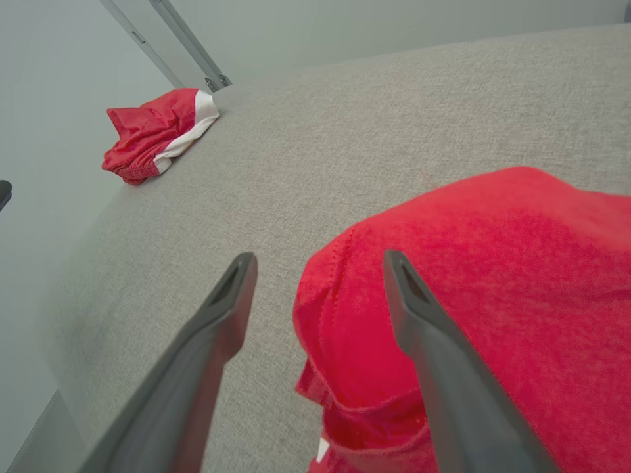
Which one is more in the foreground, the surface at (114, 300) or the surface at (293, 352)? surface at (293, 352)
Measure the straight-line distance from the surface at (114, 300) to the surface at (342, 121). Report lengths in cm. 28.8
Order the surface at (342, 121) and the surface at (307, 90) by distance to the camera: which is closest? surface at (342, 121)
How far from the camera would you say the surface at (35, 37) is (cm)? 67.6
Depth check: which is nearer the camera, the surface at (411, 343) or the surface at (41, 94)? surface at (411, 343)
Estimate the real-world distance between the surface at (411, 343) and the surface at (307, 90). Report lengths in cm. 36.2
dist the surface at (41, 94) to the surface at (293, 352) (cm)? 88.6
